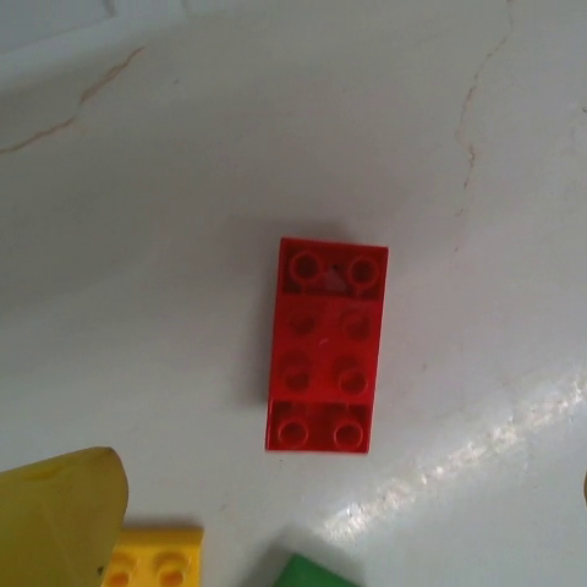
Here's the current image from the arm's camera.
1. If this image loads line by line from the top down, which of the yellow-orange brick @ (x=151, y=563) or the glossy red lego @ (x=325, y=346) appears on screen first?
the glossy red lego
2. If the glossy red lego @ (x=325, y=346) were mistakenly moved to exactly where the yellow-orange brick @ (x=151, y=563) is, would it shift to the left or right?
left
3. If a laser pointer held at the glossy red lego @ (x=325, y=346) put its dot on the yellow-orange brick @ (x=151, y=563), in which direction across the image was it shining, left or right?
left
4. Starting a slow upward pan at the bottom of the picture, which would a viewer see before the other: the yellow-orange brick @ (x=151, y=563) or the glossy red lego @ (x=325, y=346)?
the yellow-orange brick
